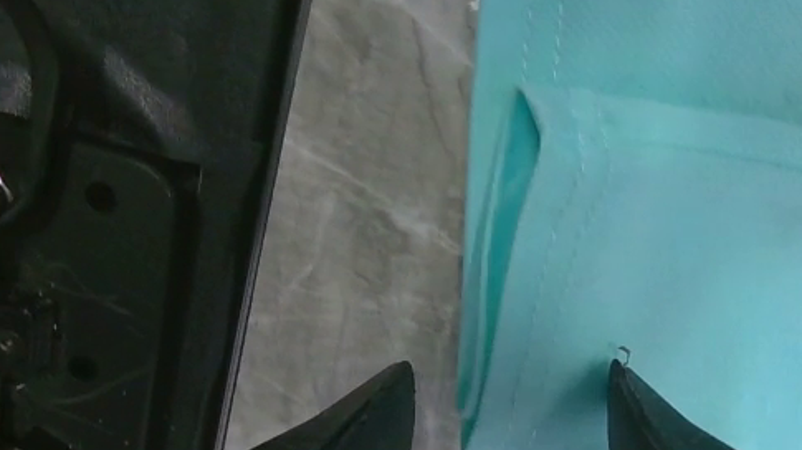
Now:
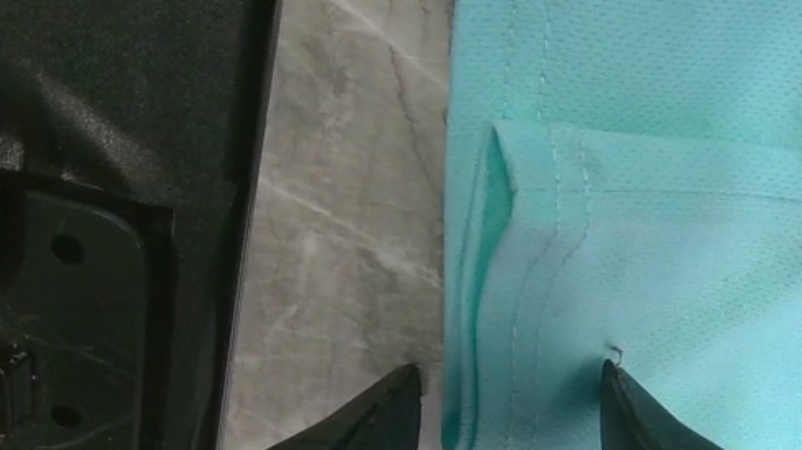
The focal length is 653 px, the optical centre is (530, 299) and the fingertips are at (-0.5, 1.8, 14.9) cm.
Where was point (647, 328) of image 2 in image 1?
[657, 293]
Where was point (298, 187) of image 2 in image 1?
[320, 148]
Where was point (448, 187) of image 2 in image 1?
[472, 151]
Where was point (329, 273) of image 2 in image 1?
[345, 233]
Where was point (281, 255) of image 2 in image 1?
[301, 214]
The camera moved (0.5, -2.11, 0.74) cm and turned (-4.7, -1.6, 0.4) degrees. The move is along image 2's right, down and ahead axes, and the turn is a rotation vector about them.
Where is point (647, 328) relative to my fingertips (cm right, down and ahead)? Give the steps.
In image 1: (657, 293)
Lens distortion: small
Without the rotation = (657, 293) rotated by (4.7, 1.6, -0.4) degrees = (676, 238)
Shift in y = 238 - 328 = -90 px
Pixels from centre = 238 - 299 = -61 px
Depth = (focal length * move down - pixels from centre * move ahead) / shift = (653 * (-2.11) - (-61) * 0.74) / (-90) = (-1377.83 - (-45.14)) / (-90) = -1332.69 / (-90) = 14.8 cm
Right of the camera = (x - centre x) * depth / focal length = (647 - 530) * 14.8 / 653 = 2.7 cm
Down from the camera = (y - centre y) * depth / focal length = (328 - 299) * 14.8 / 653 = 0.7 cm
Offset = (right, down, depth) - fingertips = (2.7, 0.7, 14.8) - (-0.5, 1.8, 14.9) = (3.2, -1.1, -0.1) cm
Between the fingers? maybe
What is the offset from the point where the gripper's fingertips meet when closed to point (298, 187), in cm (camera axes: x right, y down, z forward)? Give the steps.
In image 1: (320, 148)
Lens distortion: small
Without the rotation = (320, 148) rotated by (4.7, 1.6, -0.4) degrees = (334, 93)
Shift in y = 93 - 187 = -94 px
Pixels from centre = 93 - 299 = -206 px
Depth = (focal length * move down - pixels from centre * move ahead) / shift = (653 * (-2.11) - (-206) * 0.74) / (-94) = (-1377.83 - (-152.44)) / (-94) = -1225.39 / (-94) = 13.0 cm
Right of the camera = (x - centre x) * depth / focal length = (298 - 530) * 13.0 / 653 = -4.6 cm
Down from the camera = (y - centre y) * depth / focal length = (187 - 299) * 13.0 / 653 = -2.2 cm
Offset = (right, down, depth) - fingertips = (-4.6, -2.2, 13.0) - (-0.5, 1.8, 14.9) = (-4.1, -4.0, -1.9) cm
Between the fingers? no
